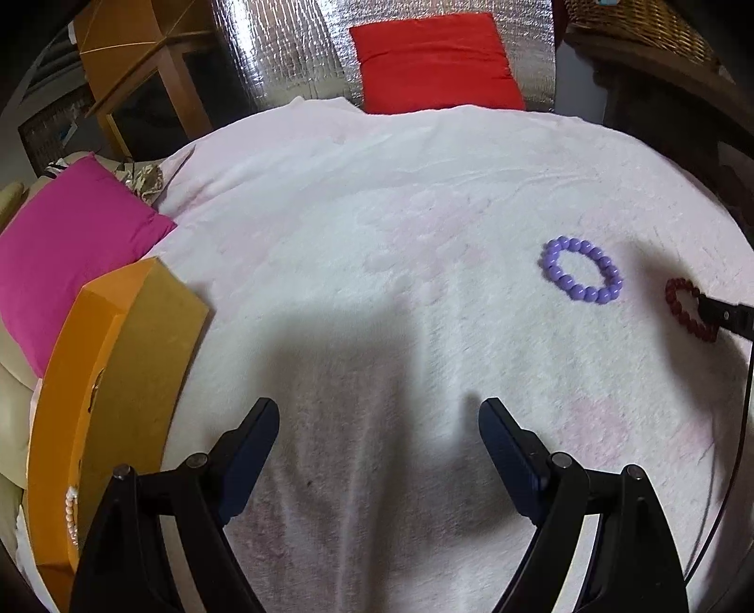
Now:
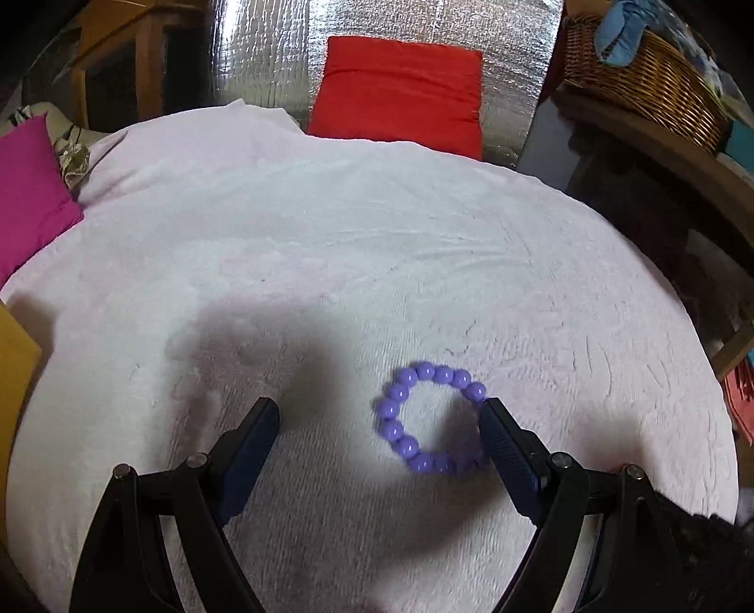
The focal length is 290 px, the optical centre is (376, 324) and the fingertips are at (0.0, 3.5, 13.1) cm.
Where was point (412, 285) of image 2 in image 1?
[535, 200]
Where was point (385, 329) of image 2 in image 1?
[531, 226]
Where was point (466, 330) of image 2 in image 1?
[578, 222]
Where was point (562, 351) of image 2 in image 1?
[640, 233]
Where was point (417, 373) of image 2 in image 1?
[559, 243]
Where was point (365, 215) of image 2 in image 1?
[471, 162]
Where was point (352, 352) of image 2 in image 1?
[515, 240]
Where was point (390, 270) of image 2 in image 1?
[515, 192]
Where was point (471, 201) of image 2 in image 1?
[540, 142]
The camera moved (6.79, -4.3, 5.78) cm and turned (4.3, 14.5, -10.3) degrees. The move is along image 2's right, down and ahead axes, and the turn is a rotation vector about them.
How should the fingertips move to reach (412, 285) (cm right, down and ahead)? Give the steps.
Match in image 1: (535, 200)
Lens distortion: too large to triangulate
Depth by eye ≈ 17.7 cm
Right of the camera = (x - centre x) · depth / focal length = (412 - 376) · 17.7 / 290 = 2.2 cm
Down from the camera = (y - centre y) · depth / focal length = (285 - 324) · 17.7 / 290 = -2.4 cm
From the fingertips = (right, down, depth) - fingertips = (2.2, -2.4, 17.7) - (0.0, 3.5, 13.1) = (2.2, -5.9, 4.6) cm
If I closed now, would that point be between the fingertips? no
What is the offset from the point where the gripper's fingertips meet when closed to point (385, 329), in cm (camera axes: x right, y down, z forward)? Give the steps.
Match in image 1: (531, 226)
Lens distortion: too large to triangulate
Depth by eye ≈ 15.2 cm
Right of the camera = (x - centre x) · depth / focal length = (385 - 376) · 15.2 / 290 = 0.5 cm
Down from the camera = (y - centre y) · depth / focal length = (329 - 324) · 15.2 / 290 = 0.3 cm
From the fingertips = (right, down, depth) - fingertips = (0.5, 0.3, 15.2) - (0.0, 3.5, 13.1) = (0.5, -3.2, 2.1) cm
If I closed now, would that point be between the fingertips? no
